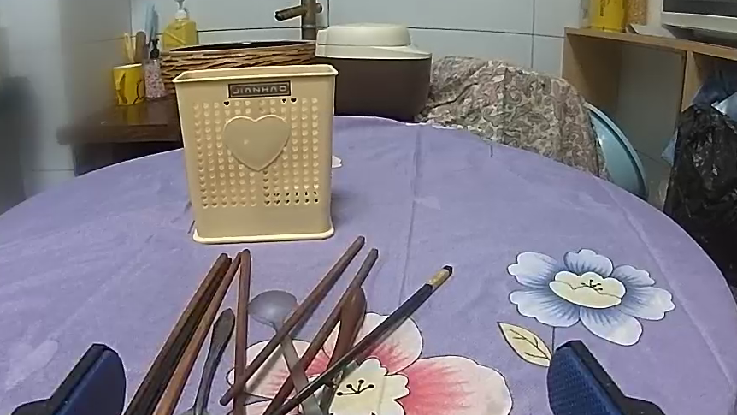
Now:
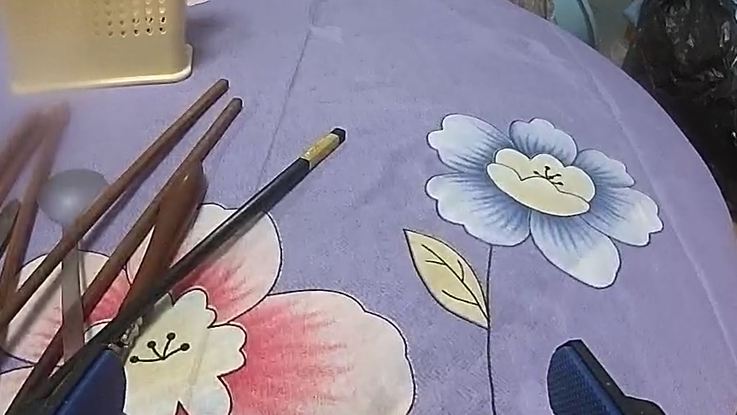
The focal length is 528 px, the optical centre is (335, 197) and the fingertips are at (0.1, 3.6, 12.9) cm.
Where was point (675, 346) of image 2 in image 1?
[685, 377]
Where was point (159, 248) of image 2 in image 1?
[345, 337]
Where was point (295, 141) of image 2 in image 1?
[420, 275]
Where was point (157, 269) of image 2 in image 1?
[345, 348]
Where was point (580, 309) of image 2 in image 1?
[616, 358]
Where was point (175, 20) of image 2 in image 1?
[324, 194]
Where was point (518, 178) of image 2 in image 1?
[571, 288]
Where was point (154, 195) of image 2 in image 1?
[332, 308]
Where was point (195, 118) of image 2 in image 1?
[347, 262]
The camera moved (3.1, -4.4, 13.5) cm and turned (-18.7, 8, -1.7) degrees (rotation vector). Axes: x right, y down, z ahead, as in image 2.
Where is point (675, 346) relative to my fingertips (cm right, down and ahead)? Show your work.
In image 1: (685, 377)
Lens distortion: too large to triangulate
Depth ~ 19.3 cm
Right of the camera ~ 15.2 cm
Down from the camera ~ 6.6 cm
From the fingertips = (right, down, depth) - fingertips = (15.2, 6.6, 19.3) - (0.1, 3.6, 12.9) = (15.1, 3.0, 6.4) cm
Would closing now pinch that exact spot? no
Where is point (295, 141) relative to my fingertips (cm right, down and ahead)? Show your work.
In image 1: (420, 275)
Lens distortion: small
With the camera's turn undone = (420, 275) rotated by (18.7, -8, 1.7) degrees = (345, 102)
Shift in x = 345 - 295 = 50 px
Pixels from centre = 345 - 335 = 10 px
Depth = (focal length * move right - pixels from centre * move ahead) / shift = (528 * 3.1 - 10 * 13.5) / 50 = (1636.8 - 135) / 50 = 1501.8 / 50 = 30.0 cm
Right of the camera = (x - centre x) * depth / focal length = (295 - 335) * 30.0 / 528 = -2.3 cm
Down from the camera = (y - centre y) * depth / focal length = (141 - 197) * 30.0 / 528 = -3.2 cm
From the fingertips = (right, down, depth) - fingertips = (-2.3, -3.2, 30.0) - (0.1, 3.6, 12.9) = (-2.4, -6.8, 17.1) cm
Would closing now pinch that exact spot? no
